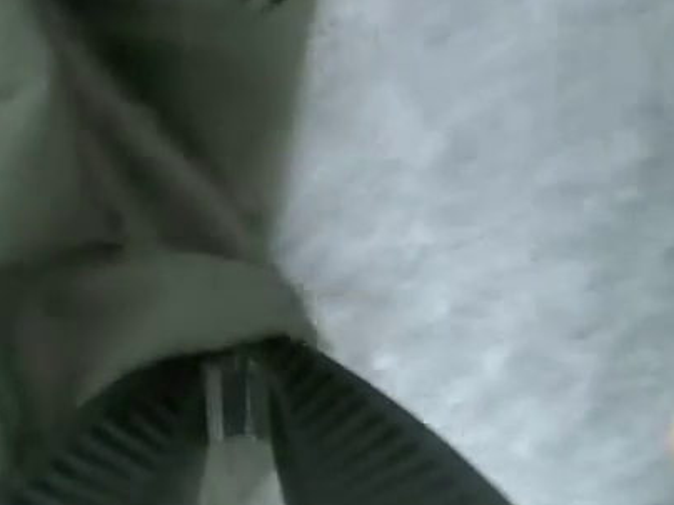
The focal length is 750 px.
the olive shirt at (7, 192) camera distance (centimeters) ... 12.6
point (619, 414)/point (624, 35) farther from lens ... point (619, 414)
range to point (482, 77) (centimeters) ... 14.3
sensor-to-point (80, 174) distance (centimeters) ... 13.0
point (511, 49)–the olive shirt at (7, 192) distance (centimeters) ... 9.4
distance camera to point (484, 89) (centimeters) ... 14.4
